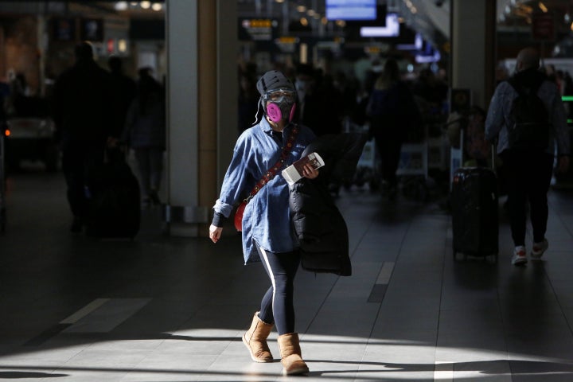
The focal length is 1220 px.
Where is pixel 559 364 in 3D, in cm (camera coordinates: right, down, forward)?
(152, 97, 680)

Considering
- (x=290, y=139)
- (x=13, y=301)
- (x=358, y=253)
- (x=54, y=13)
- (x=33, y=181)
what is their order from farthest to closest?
1. (x=54, y=13)
2. (x=33, y=181)
3. (x=358, y=253)
4. (x=13, y=301)
5. (x=290, y=139)

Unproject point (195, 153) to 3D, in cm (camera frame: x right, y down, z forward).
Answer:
(-96, -39, 1283)

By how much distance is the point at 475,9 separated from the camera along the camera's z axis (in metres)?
16.4

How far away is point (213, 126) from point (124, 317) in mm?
4653

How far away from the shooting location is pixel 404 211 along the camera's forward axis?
15.6 metres

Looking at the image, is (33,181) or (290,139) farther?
(33,181)

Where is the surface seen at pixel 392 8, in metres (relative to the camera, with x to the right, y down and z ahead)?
(4.85, -8.33, 55.75)

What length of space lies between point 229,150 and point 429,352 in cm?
616

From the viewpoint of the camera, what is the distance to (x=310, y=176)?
6527 millimetres

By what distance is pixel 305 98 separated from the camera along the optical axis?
1673 cm

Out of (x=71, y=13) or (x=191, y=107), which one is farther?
(x=71, y=13)

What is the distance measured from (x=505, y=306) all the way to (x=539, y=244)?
92.9 inches

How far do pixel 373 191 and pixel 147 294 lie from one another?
31.7 ft

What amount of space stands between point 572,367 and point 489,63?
9.97m

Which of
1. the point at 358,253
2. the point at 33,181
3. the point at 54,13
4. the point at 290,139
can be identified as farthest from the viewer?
the point at 54,13

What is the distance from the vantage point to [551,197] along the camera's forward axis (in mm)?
17422

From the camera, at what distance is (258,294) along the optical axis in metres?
9.27

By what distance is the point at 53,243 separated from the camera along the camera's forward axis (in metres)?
12.5

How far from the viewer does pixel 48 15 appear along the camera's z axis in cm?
3988

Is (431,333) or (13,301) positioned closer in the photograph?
(431,333)

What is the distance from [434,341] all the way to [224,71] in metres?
5.98

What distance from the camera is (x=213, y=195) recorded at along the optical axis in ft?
42.3
